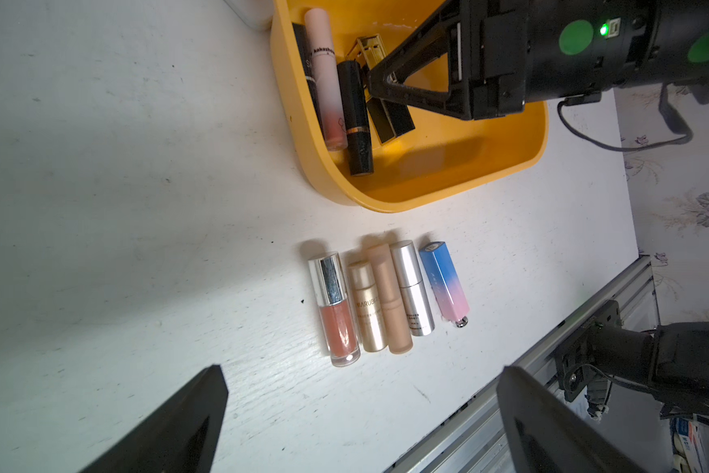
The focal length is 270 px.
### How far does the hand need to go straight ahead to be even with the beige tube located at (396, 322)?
0.100 m.

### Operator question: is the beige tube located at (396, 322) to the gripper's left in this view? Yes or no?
No.

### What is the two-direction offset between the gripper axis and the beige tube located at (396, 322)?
0.020 m right, 0.074 m down.

